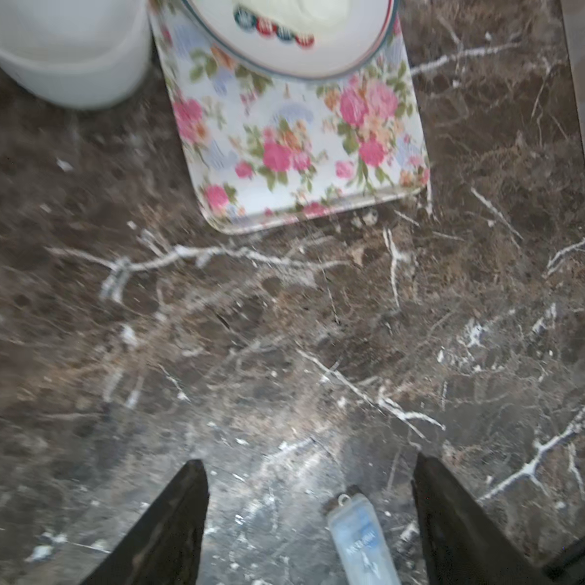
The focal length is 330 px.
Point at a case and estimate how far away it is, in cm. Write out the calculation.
Position in the image: (363, 542)
Opposite edges: (336, 550), (383, 532)
Size in pixels = sqrt((383 - 336)^2 + (550 - 532)^2) = 50 px
Real size: about 4.4 cm
Depth = focal length * real size / size in pixels = 330 * 4.4 / 50 = 29.0 cm
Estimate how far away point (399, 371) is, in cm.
31.5
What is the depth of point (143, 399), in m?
0.25
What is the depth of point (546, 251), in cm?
37.5
